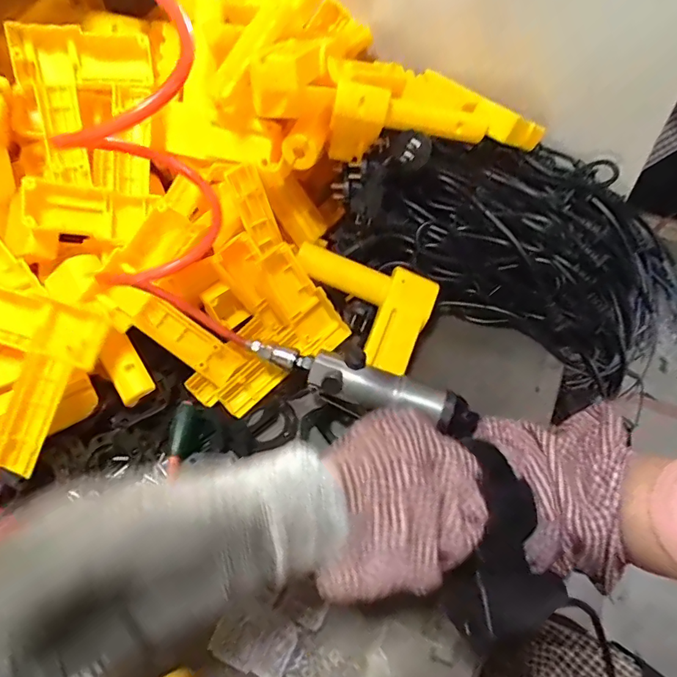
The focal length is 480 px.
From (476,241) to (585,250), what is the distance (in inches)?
4.52

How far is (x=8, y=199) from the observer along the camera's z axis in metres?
0.452

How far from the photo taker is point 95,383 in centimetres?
45.5

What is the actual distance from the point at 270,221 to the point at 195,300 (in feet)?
0.366

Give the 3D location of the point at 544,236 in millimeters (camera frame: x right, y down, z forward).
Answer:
(204, -101, 476)

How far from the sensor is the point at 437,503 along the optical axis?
250 mm

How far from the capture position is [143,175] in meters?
0.463

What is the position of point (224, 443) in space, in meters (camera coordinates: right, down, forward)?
(-0.099, 0.091, 0.417)

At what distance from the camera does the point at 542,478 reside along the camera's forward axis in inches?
11.06

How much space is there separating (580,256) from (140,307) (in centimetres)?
42.7

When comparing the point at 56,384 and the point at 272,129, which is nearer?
the point at 56,384

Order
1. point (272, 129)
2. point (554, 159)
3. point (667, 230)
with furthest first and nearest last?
point (667, 230), point (554, 159), point (272, 129)

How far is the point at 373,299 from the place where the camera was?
0.482 metres

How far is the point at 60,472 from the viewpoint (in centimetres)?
39.9

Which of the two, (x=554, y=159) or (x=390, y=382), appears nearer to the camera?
(x=390, y=382)

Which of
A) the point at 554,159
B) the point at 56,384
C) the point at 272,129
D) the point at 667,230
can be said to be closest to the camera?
the point at 56,384

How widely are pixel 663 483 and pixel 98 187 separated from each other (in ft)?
1.647

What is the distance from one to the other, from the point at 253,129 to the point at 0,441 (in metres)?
0.343

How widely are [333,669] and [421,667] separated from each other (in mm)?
61

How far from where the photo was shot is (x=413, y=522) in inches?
9.57

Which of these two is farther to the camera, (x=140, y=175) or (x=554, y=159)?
(x=554, y=159)

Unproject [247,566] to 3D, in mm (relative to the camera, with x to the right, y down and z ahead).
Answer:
(-41, 103, 216)

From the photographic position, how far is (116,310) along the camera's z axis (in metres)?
0.426
